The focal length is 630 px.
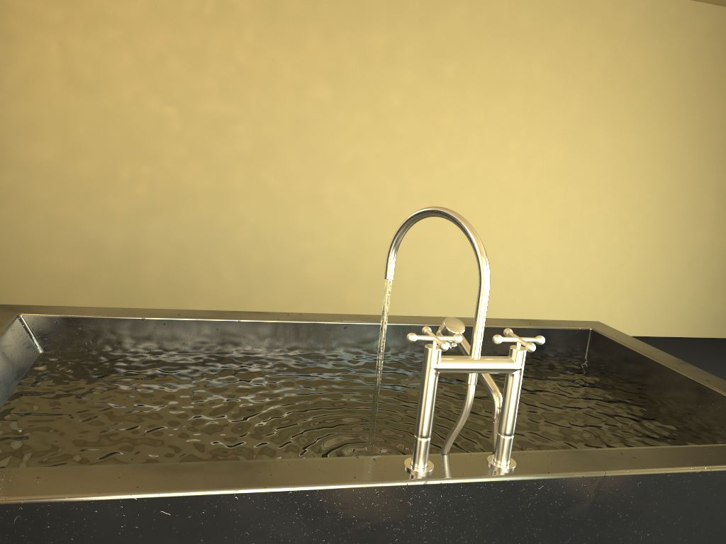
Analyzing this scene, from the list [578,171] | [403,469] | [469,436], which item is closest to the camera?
[403,469]

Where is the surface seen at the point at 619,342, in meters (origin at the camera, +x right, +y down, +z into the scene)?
(0.86, 0.27, 2.12)

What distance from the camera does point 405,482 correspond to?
1.07 m

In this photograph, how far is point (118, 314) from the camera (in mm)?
1864

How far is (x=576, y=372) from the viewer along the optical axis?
2096 mm

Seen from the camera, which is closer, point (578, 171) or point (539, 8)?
point (539, 8)

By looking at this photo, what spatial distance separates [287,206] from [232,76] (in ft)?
3.01

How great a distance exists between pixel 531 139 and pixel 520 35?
2.45ft

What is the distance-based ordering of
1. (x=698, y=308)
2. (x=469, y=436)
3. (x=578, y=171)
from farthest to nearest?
(x=698, y=308)
(x=578, y=171)
(x=469, y=436)

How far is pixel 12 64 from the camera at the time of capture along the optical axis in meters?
3.74

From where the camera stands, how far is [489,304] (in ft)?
15.9

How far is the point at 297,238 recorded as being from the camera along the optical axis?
14.3 ft

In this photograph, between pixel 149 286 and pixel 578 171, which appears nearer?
pixel 149 286

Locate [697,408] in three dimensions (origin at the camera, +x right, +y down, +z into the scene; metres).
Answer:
(0.95, 0.41, 1.78)

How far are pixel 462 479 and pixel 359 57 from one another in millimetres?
3600

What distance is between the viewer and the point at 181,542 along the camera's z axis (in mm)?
991

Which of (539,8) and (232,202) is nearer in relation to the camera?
(232,202)

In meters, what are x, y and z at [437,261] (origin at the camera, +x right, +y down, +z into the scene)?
(0.55, -0.01, 4.66)

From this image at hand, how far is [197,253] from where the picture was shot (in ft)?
13.8

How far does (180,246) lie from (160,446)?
298cm

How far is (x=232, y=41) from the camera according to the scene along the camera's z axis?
4.01 metres

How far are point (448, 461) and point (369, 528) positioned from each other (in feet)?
0.63

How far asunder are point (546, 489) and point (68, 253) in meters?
3.66
